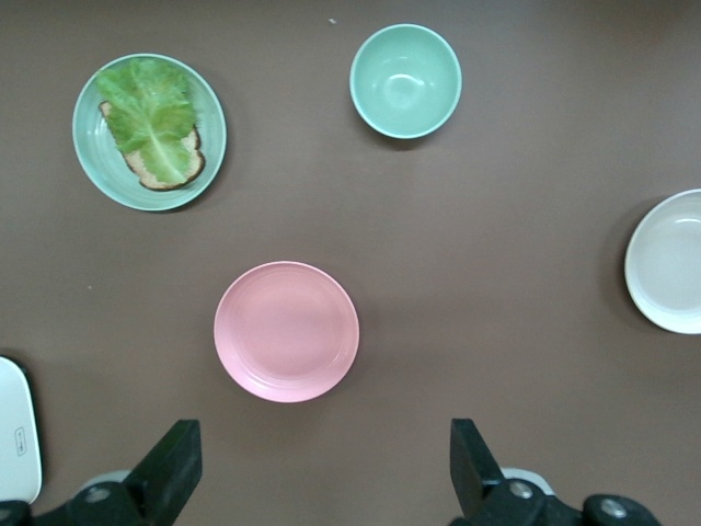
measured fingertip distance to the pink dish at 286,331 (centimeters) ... 44.8
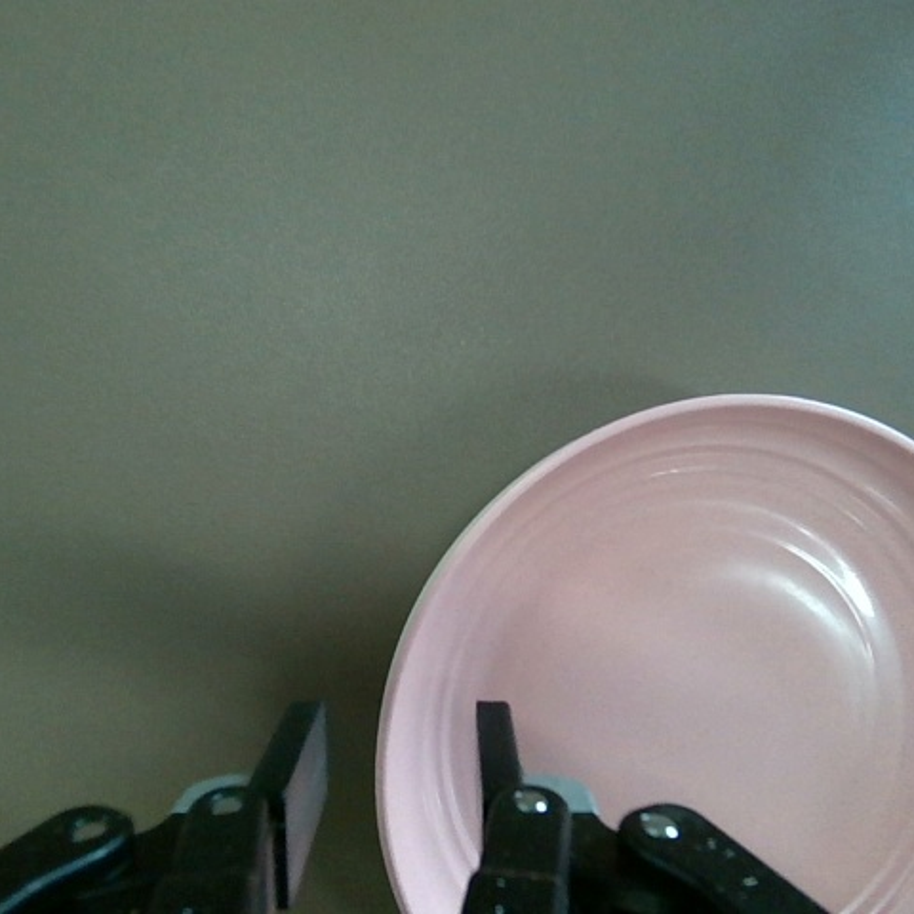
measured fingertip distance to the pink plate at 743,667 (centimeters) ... 11.3
